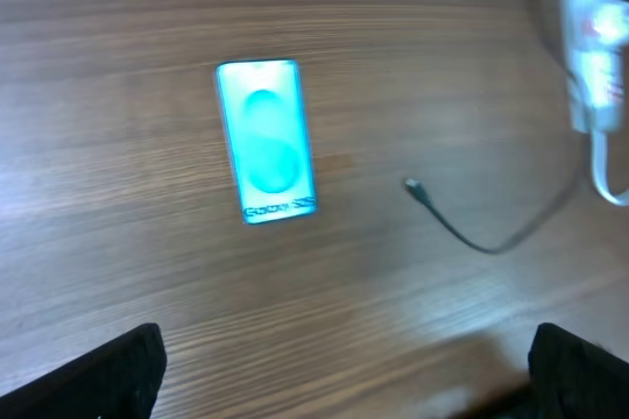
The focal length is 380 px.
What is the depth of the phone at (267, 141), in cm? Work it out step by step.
Real size ≈ 14.5 cm
Endpoints: (255, 60), (279, 218)
Apparent size = sqrt((279 - 255)^2 + (218 - 60)^2) = 160 px
Depth = focal length * real size / apparent size = 380 * 14.5 / 160 = 34.4 cm
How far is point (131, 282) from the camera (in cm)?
32.4
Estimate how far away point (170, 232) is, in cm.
33.2
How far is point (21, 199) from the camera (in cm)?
28.8
